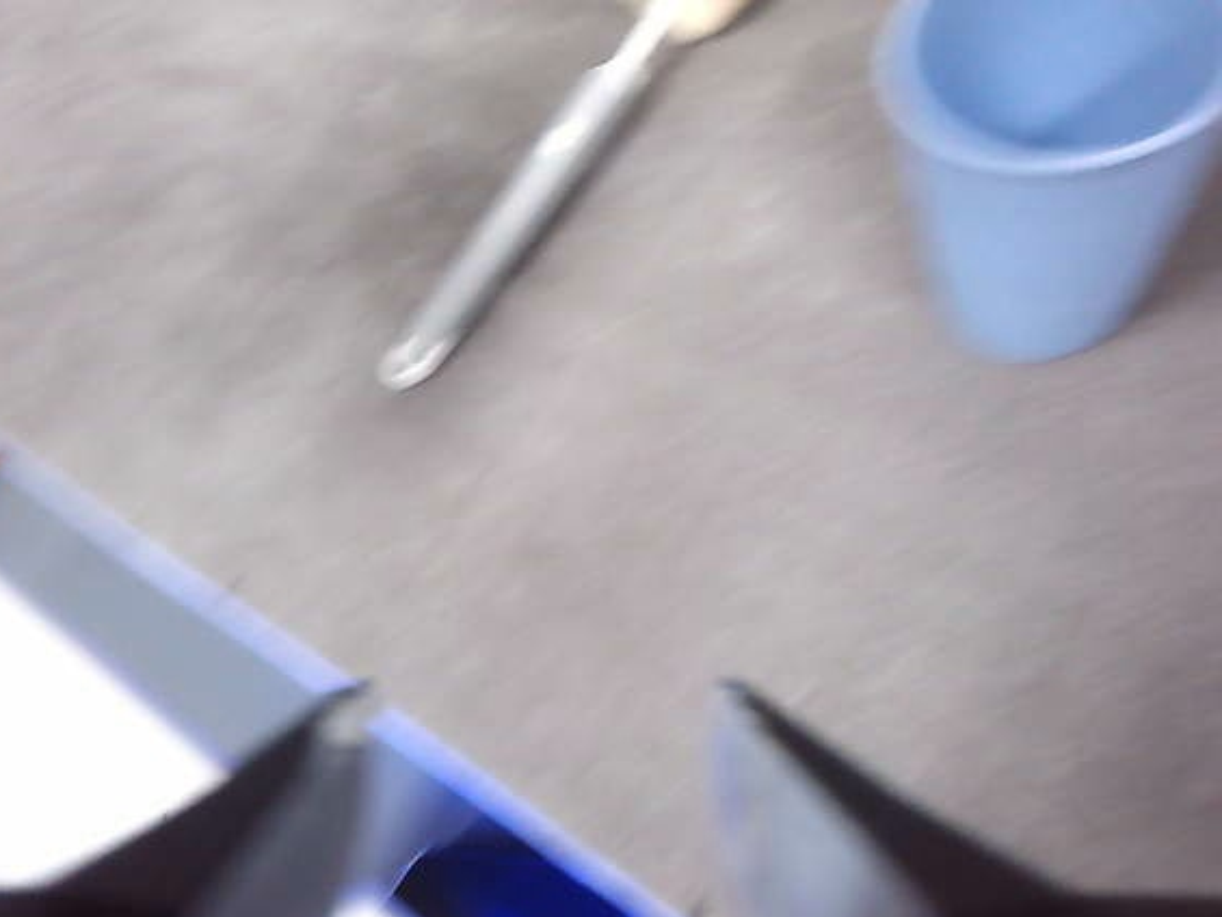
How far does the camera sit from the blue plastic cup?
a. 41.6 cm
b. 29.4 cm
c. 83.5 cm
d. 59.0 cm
b
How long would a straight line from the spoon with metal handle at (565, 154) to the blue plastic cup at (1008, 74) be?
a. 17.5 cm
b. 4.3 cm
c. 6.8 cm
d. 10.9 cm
a
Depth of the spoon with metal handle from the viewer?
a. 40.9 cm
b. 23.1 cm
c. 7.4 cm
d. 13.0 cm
a
